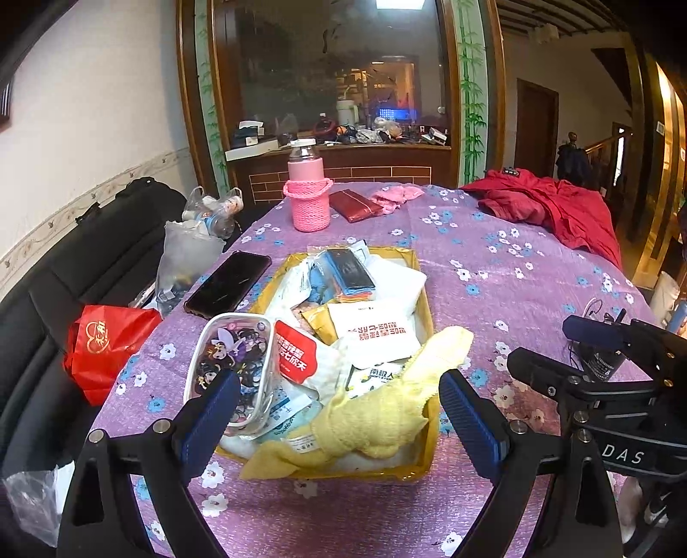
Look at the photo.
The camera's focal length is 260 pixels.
(1) how far the yellow towel at (386, 412) from the spot at (171, 140)
Solution: 194.3cm
(2) What's the depth to the spot at (379, 79)?
Solution: 102.1cm
(3) What distance is there between the shallow yellow box at (424, 315) and the knitted sleeve at (307, 193)?
Solution: 33.3cm
(4) Give an estimate of the distance between the phone at (229, 283) and the red pouch at (354, 205).
Solution: 33.3cm
(5) Depth estimate for the yellow towel at (386, 412), please.
Solution: 15.1cm
(6) How far apart, point to point, are the spot at (290, 288) and the spot at (508, 205)?
Solution: 54.8cm
(7) which one closer to camera, the spot at (508, 205) or the phone at (229, 283)?
Solution: the phone at (229, 283)
